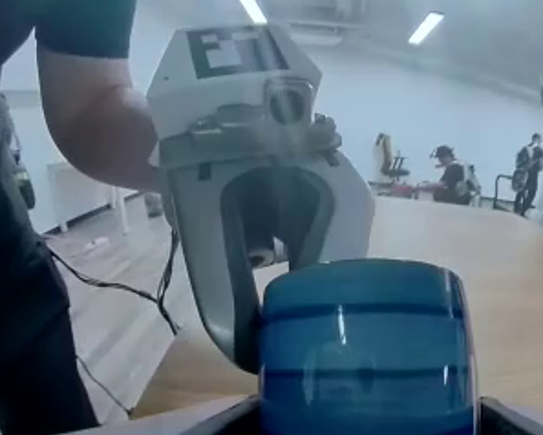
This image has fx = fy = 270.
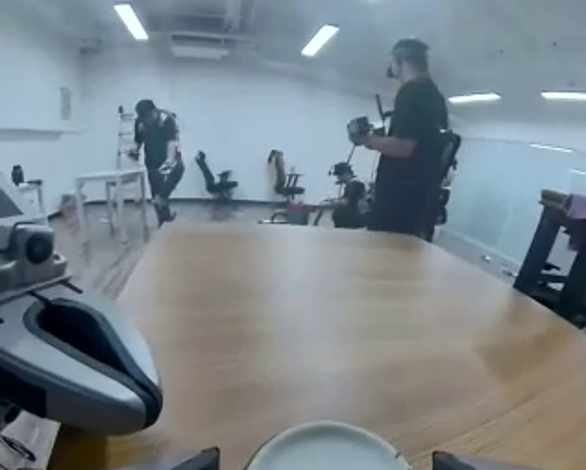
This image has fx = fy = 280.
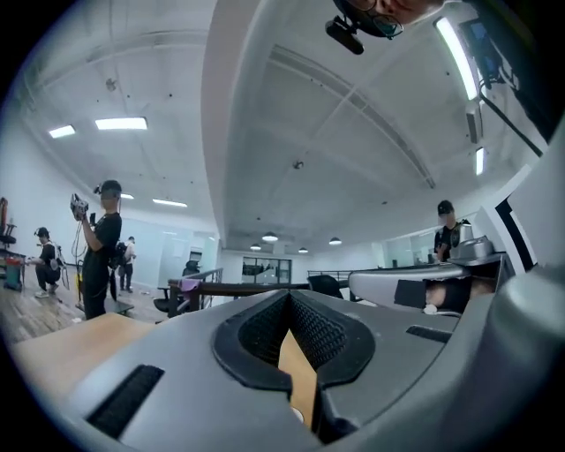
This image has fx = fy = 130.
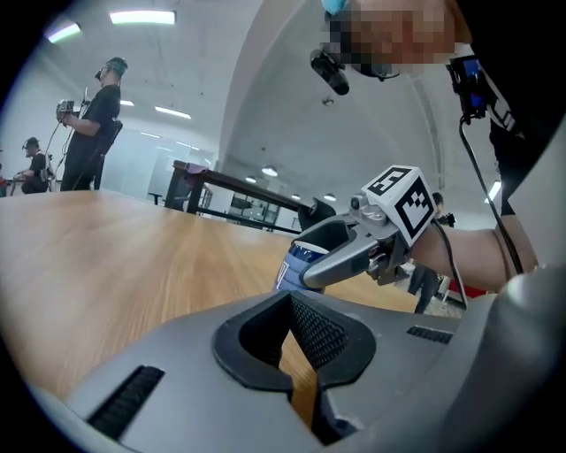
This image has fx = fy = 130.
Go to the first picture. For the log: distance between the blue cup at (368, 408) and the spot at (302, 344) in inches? 1.1
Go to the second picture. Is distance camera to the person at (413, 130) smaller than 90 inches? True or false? true
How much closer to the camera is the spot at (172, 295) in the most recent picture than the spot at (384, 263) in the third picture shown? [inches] 188.1
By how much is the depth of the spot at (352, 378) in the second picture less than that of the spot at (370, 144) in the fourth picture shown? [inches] 103.2
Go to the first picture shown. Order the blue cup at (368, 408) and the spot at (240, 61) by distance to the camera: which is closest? blue cup at (368, 408)
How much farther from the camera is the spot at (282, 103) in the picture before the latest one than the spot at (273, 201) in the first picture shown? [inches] 64.3
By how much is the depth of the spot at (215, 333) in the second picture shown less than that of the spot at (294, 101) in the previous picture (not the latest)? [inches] 56.7
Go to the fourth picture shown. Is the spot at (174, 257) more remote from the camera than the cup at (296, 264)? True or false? true
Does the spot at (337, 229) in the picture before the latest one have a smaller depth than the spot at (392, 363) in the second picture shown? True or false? false
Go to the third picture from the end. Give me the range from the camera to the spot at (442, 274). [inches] 23.2
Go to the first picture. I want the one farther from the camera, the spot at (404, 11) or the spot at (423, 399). spot at (404, 11)
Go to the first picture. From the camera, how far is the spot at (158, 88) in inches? 5.7
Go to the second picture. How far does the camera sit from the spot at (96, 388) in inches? 3.7
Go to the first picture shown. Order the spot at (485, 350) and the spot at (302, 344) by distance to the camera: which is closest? spot at (302, 344)
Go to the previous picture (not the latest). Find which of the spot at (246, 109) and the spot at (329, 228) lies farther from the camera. spot at (329, 228)
